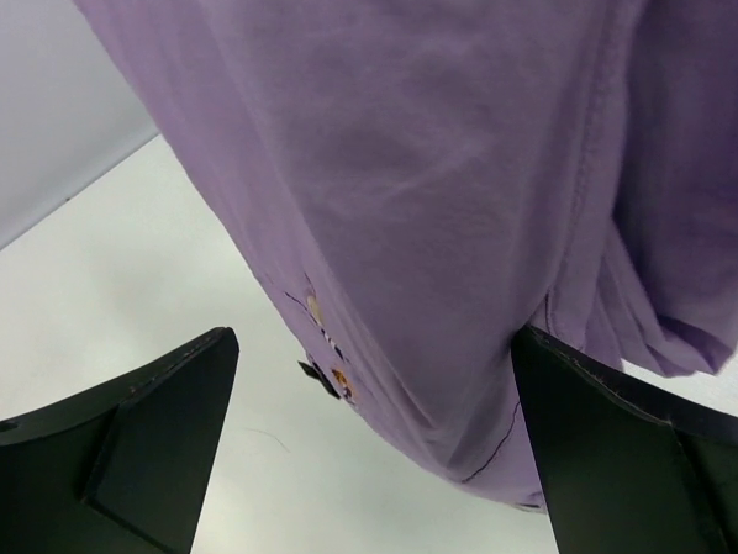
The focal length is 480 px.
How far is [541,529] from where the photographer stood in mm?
312

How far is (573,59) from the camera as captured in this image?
0.097 m

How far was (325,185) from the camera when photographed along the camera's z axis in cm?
10.5

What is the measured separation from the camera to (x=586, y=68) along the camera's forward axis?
10.1 centimetres

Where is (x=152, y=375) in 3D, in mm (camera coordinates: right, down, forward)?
(-46, 21, 102)

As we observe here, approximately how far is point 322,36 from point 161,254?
18.17 inches

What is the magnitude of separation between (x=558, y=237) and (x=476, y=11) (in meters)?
0.062

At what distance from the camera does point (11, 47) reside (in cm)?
48.8

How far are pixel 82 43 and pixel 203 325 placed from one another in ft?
1.173

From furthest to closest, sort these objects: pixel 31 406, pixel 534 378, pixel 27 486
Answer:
1. pixel 31 406
2. pixel 534 378
3. pixel 27 486

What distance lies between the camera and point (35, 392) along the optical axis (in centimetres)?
43.8

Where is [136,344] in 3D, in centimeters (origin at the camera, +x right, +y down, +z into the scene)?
(-21.7, 6.3, 44.6)

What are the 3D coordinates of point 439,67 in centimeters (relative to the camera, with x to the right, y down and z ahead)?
(1.3, -4.0, 9.1)

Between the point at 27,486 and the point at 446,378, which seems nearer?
the point at 27,486

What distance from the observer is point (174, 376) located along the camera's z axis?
10.6 centimetres

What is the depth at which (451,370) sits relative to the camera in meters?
0.132

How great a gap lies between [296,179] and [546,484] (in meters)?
0.096

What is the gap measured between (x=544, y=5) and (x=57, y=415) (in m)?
0.113

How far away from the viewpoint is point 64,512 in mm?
70

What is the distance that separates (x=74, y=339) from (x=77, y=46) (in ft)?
1.069

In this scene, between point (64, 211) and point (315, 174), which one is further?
point (64, 211)

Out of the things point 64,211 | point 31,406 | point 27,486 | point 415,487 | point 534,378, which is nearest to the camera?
point 27,486

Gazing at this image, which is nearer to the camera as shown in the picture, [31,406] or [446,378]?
[446,378]
